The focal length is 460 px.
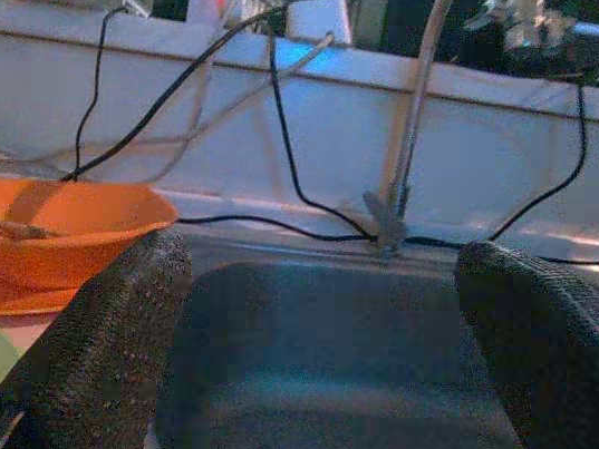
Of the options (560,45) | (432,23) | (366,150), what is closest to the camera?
(560,45)

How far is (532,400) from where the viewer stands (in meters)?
0.075

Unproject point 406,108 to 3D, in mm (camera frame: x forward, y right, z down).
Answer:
(541, 127, -138)

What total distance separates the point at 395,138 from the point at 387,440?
345 millimetres

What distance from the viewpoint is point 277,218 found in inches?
22.22

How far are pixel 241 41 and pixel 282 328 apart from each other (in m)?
0.321

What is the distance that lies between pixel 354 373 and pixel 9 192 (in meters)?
0.406

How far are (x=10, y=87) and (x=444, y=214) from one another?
0.545 m

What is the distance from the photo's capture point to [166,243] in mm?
92

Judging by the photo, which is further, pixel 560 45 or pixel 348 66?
pixel 348 66

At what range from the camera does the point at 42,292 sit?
32.0 centimetres

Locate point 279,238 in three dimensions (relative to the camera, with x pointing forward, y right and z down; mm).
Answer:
(547, -25, 18)

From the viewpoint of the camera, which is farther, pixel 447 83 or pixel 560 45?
pixel 447 83

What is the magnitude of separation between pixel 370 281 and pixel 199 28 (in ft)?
1.106

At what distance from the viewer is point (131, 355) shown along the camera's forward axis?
0.070 meters

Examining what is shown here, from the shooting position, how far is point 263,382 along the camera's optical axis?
50.5cm

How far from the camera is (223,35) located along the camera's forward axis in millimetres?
483

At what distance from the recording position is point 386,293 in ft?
1.687

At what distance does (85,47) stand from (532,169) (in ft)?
1.838

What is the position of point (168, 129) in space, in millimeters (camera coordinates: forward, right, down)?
(514, -151, -109)

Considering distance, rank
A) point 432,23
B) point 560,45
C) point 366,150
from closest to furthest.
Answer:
point 560,45 < point 432,23 < point 366,150

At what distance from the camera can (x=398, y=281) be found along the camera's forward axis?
51.3cm
